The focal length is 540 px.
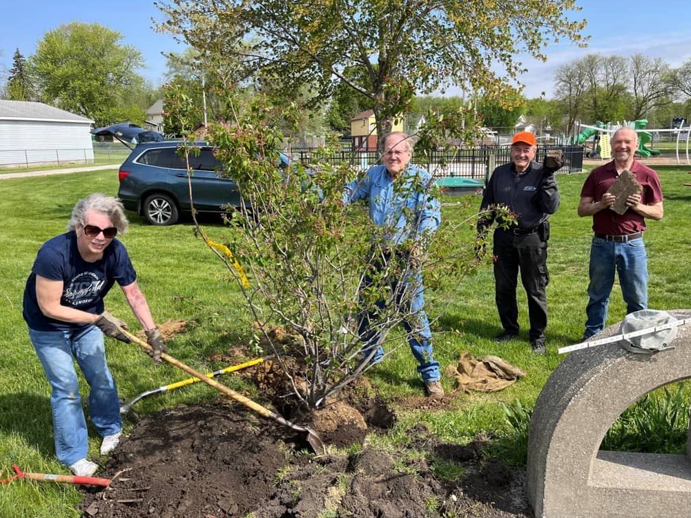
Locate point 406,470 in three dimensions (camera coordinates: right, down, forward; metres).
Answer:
(0.32, 1.10, 2.80)

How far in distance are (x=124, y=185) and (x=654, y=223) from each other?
34.9 ft

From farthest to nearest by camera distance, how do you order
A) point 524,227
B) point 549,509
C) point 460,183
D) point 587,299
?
point 460,183, point 587,299, point 524,227, point 549,509

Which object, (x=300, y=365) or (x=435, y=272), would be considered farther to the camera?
(x=300, y=365)

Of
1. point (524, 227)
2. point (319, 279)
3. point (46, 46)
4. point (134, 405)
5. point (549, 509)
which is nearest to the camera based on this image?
point (549, 509)

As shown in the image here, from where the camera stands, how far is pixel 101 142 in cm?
5141

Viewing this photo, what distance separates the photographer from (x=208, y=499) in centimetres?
274

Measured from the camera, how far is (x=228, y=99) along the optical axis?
2774mm

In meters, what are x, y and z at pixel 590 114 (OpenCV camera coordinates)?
(23.21, -13.66, 51.30)

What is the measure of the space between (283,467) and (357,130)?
44695 mm

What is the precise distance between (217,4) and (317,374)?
35.1ft

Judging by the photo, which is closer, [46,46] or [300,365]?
[300,365]

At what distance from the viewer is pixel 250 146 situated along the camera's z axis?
8.91ft

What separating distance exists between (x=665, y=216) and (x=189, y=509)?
11494 millimetres

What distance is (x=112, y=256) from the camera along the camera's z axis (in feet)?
10.4

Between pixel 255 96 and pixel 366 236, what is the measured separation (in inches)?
38.1

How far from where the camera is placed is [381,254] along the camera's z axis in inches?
122

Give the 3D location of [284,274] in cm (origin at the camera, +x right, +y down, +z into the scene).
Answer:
(-34, 9, 297)

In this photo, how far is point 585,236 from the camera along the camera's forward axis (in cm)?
970

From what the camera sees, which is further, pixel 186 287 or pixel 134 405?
pixel 186 287

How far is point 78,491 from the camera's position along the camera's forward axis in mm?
2912

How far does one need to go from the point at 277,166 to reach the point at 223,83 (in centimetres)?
50

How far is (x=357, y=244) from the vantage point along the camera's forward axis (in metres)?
3.05
